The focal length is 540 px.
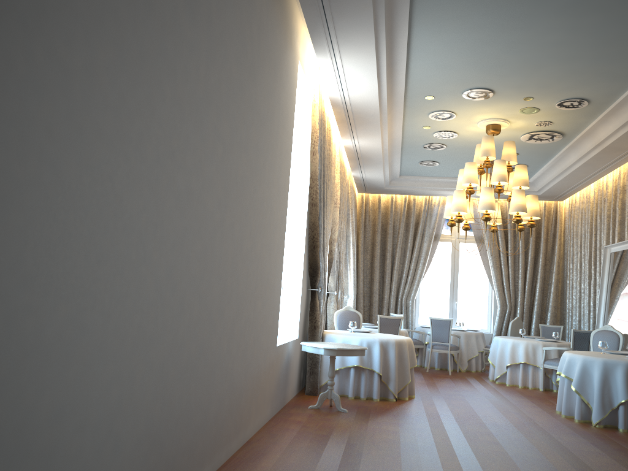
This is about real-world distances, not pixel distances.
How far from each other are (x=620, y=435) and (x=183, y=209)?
585cm

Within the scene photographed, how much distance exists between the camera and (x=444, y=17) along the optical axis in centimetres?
568

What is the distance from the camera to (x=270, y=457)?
14.6 ft

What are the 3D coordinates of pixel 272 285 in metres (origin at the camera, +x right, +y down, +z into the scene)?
(-0.42, 0.51, 5.58)

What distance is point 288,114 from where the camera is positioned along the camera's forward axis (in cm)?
592

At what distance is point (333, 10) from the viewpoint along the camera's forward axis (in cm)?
521

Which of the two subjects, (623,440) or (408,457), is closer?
(408,457)

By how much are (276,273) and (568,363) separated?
423cm

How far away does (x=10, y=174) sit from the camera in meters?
1.73

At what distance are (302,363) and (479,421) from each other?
2.52m

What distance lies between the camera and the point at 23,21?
1.75m

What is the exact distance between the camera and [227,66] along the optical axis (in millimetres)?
3788

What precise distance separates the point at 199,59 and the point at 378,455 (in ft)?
11.6

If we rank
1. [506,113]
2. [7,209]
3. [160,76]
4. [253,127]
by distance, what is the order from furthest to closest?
[506,113] > [253,127] > [160,76] > [7,209]

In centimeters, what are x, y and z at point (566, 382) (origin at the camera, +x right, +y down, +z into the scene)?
(334, 194, 719)

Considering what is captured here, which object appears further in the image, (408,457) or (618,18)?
(618,18)

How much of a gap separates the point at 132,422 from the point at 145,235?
3.00 feet

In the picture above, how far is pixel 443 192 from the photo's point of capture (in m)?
13.1

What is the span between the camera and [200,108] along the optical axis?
332cm

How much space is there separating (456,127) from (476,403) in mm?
4429

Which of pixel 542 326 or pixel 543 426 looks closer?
pixel 543 426

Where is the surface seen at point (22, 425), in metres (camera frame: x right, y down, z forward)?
(-0.99, 0.65, 1.85)

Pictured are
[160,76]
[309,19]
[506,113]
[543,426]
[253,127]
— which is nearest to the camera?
[160,76]
